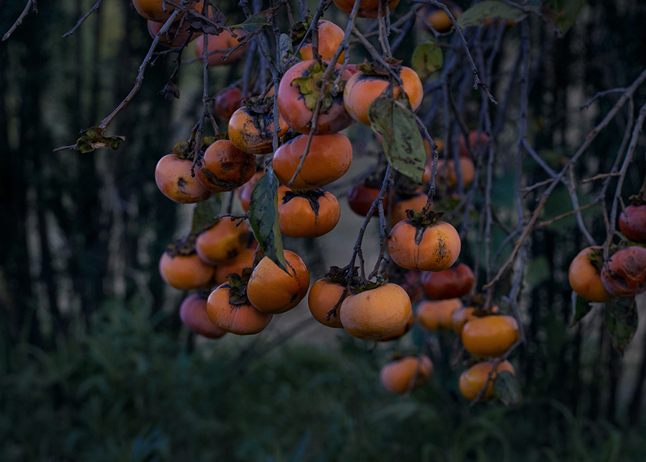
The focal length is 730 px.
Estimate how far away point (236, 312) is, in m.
0.782
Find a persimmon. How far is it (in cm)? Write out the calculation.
Location: (375, 88)
Edge pixels: (343, 99), (420, 82)
Apparent span = √((420 − 343)² + (99 − 82)²) = 79 px
Real span ≈ 6.8 cm
Distance = focal length × real span ÷ apparent span = 730 × 6.8 ÷ 79 = 62.8 cm
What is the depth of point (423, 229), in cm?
76.3
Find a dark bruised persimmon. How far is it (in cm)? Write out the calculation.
Location: (316, 161)
Edge pixels: (273, 170), (352, 151)
Apparent span = √((352 − 273)² + (170 − 151)²) = 81 px
Real span ≈ 7.5 cm
Distance = focal length × real span ÷ apparent span = 730 × 7.5 ÷ 81 = 67.6 cm
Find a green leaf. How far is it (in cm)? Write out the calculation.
Location: (267, 218)
Edge pixels: (261, 176), (288, 274)
Apparent span = √((288 − 261)² + (274 − 176)²) = 102 px
Real span ≈ 8.8 cm
Distance = focal length × real span ÷ apparent span = 730 × 8.8 ÷ 102 = 63.0 cm
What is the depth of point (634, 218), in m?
0.889
